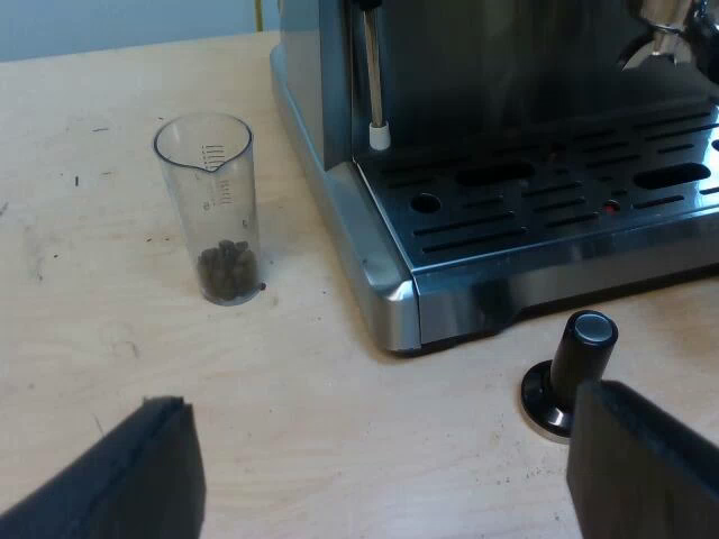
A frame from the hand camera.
In the comparison between pixel (161, 85) and pixel (201, 216), the closer to the camera is pixel (201, 216).
In the comparison between pixel (674, 288) and pixel (29, 121), the closer to the camera is pixel (674, 288).
The camera sees pixel (278, 441) at a depth of 14 inches.
The range from the camera to pixel (697, 352) is 16 inches.
Pixel (319, 40) lies at roughly 16 inches from the camera.
